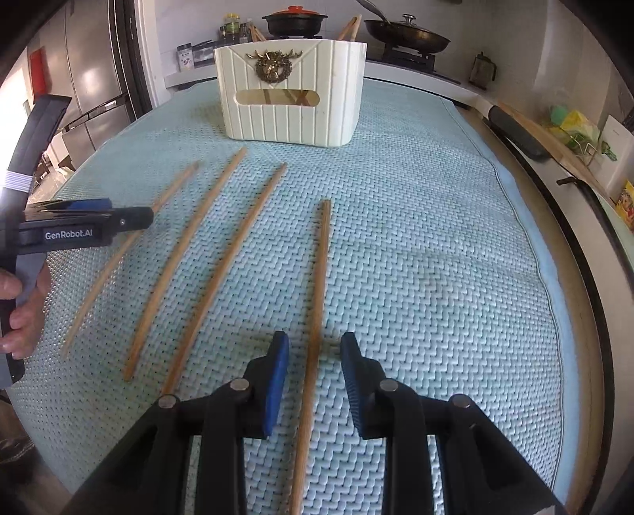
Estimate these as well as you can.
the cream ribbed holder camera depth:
21.6 centimeters.
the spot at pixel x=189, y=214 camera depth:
18.1 centimeters.
